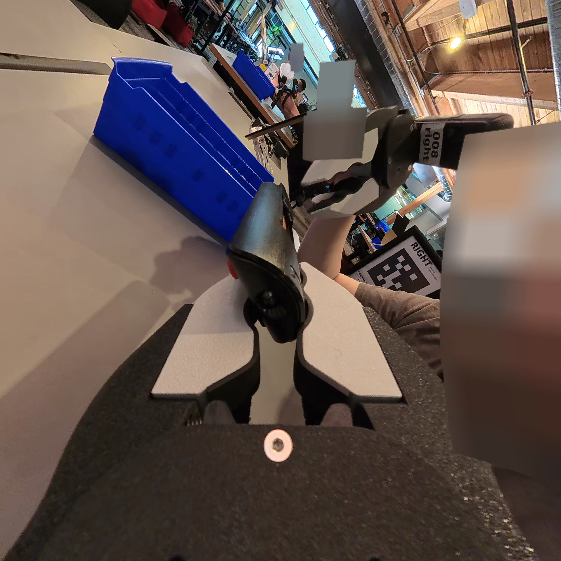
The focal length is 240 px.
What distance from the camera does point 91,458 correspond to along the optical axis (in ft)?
0.164

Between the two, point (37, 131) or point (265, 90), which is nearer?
point (37, 131)

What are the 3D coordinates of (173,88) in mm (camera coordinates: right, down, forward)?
(-202, -361, 444)

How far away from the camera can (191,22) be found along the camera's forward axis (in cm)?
425.1

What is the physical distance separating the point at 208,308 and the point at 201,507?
0.060 metres

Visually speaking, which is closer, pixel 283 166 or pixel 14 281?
pixel 14 281

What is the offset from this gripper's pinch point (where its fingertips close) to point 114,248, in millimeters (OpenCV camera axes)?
(-183, -28, 117)

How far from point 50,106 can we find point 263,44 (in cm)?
571.6

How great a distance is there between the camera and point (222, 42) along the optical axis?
4.783 meters

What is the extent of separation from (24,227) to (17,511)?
204mm

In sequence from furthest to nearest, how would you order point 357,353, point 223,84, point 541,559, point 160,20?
point 160,20 → point 223,84 → point 541,559 → point 357,353

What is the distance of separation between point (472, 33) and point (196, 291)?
553.8cm

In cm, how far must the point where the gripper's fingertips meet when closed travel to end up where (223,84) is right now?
178.2

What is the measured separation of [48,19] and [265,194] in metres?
0.584

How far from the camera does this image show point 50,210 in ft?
0.754

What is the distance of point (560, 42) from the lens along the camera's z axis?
171.9 centimetres

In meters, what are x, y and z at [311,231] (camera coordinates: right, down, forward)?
(0.056, -0.089, 0.427)

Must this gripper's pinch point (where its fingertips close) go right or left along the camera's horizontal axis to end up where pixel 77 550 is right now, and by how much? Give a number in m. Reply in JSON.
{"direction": "left", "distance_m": 0.031}

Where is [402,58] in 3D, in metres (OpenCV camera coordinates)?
(2.256, -4.114, 4.364)

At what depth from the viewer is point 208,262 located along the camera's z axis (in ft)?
1.216

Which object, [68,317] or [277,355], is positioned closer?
[68,317]

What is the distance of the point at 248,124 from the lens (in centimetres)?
133.7

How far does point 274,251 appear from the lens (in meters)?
0.081

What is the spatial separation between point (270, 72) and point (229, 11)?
3.143 metres

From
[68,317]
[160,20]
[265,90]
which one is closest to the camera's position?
[68,317]

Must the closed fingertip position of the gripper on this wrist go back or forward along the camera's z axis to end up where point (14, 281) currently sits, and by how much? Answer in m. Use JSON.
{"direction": "forward", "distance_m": 0.037}

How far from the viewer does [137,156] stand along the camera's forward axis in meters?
0.348
